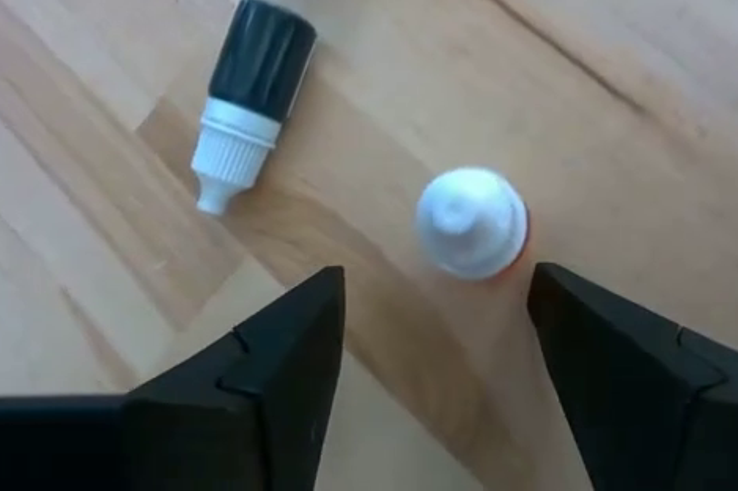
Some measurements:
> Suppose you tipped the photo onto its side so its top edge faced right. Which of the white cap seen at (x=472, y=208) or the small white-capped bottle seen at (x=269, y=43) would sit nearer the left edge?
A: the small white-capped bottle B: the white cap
B
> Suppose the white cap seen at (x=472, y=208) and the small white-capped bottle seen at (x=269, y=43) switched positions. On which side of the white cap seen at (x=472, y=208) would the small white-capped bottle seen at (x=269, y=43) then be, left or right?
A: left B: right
B
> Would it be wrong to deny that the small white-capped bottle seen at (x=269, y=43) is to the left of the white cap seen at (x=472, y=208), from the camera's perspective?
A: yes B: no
A
